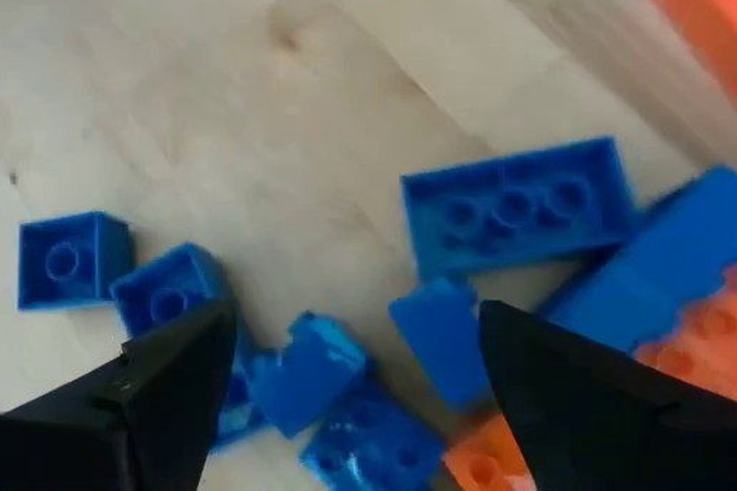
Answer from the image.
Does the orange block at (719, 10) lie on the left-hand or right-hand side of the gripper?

Should be right.

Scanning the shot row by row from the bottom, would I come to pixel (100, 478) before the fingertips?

Yes.

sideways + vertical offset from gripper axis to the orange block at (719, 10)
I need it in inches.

Move 4.5in to the right and 2.9in up.

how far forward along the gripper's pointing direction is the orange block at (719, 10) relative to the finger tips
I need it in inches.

Roughly 2.5in ahead of the tips.

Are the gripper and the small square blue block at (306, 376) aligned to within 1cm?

no

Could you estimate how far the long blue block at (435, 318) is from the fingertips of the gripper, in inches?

approx 1.0in

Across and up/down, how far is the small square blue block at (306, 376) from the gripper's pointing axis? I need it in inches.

You'd move 0.6in to the left and 0.9in down.

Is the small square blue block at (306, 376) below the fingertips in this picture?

Yes.

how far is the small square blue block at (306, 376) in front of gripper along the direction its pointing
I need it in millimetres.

Close to 10mm.

